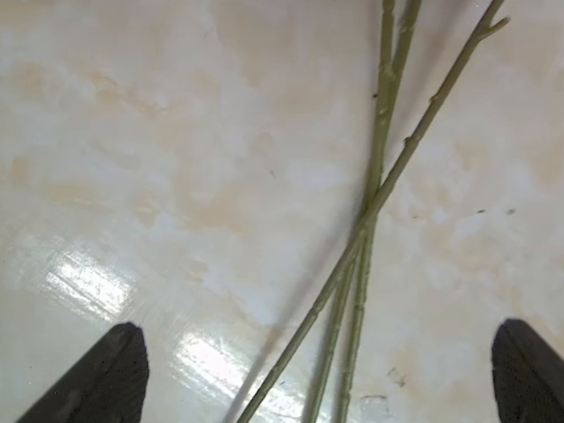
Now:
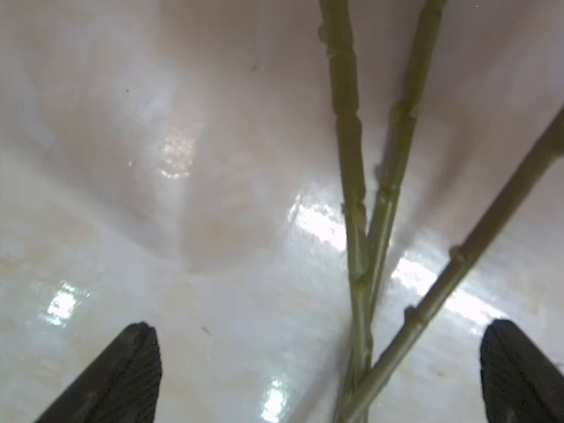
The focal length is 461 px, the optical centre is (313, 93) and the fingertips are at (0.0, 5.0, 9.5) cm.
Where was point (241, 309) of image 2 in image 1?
[300, 157]
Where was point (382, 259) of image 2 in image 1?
[388, 123]
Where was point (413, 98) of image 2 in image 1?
[411, 21]
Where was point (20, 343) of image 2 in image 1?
[136, 181]
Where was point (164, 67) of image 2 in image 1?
out of view
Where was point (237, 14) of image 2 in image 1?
out of view
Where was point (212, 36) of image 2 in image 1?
out of view
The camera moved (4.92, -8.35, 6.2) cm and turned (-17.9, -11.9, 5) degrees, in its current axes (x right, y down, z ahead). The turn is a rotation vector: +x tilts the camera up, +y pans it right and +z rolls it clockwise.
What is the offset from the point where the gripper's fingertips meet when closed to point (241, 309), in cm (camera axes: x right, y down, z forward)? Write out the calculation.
Match in image 1: (300, 157)
Lens distortion: small
Corrected for the turn = (300, 157) rotated by (17.9, 11.9, -5) degrees = (397, 8)
Parallax in y = 8 - 309 = -301 px
Pixels from centre = 8 - 93 = -85 px
Depth = (focal length * move down - pixels from centre * move ahead) / parallax = (461 * (-8.35) - (-85) * 6.2) / (-301) = (-3849.35 - (-527)) / (-301) = -3322.35 / (-301) = 11.0 cm
Right of the camera ≈ -1.7 cm
Down from the camera ≈ 4.8 cm
From the fingertips = (right, down, depth) - fingertips = (-1.7, 4.8, 11.0) - (0.0, 5.0, 9.5) = (-1.7, -0.2, 1.5) cm
If I closed now, would that point be between the fingertips? maybe
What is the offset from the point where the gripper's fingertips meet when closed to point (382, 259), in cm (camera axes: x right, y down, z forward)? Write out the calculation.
Match in image 1: (388, 123)
Lens distortion: small
Corrected for the turn = (388, 123) rotated by (17.9, 11.9, -5) degrees = (492, -38)
Parallax in y = -38 - 259 = -297 px
Pixels from centre = -38 - 93 = -131 px
Depth = (focal length * move down - pixels from centre * move ahead) / parallax = (461 * (-8.35) - (-131) * 6.2) / (-297) = (-3849.35 - (-812.2)) / (-297) = -3037.15 / (-297) = 10.2 cm
Right of the camera ≈ 1.5 cm
Down from the camera ≈ 3.5 cm
From the fingertips = (right, down, depth) - fingertips = (1.5, 3.5, 10.2) - (0.0, 5.0, 9.5) = (1.5, -1.5, 0.7) cm
If I closed now, would that point be between the fingertips? maybe
